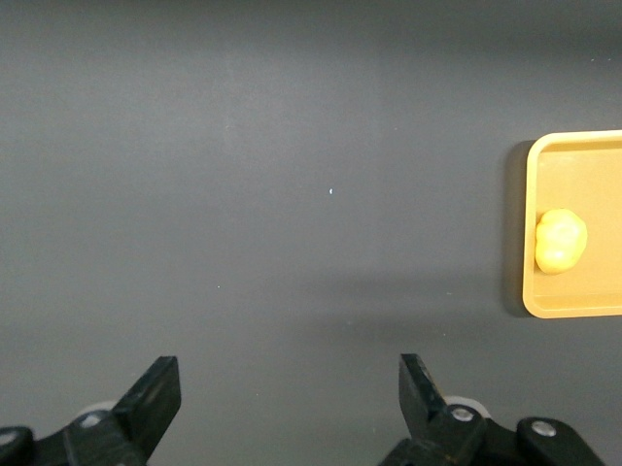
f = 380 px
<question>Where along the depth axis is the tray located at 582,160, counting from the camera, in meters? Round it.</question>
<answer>I'd say 0.54 meters.</answer>
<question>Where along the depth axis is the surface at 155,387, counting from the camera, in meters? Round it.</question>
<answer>I'd say 0.13 meters.</answer>
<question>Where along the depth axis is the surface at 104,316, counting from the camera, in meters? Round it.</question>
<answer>I'd say 0.57 meters.</answer>
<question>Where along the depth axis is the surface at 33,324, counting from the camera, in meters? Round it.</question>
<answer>I'd say 0.57 meters.</answer>
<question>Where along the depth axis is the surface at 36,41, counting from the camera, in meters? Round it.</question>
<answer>I'd say 0.51 meters.</answer>
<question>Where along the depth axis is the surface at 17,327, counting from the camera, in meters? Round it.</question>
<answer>I'd say 0.57 meters.</answer>
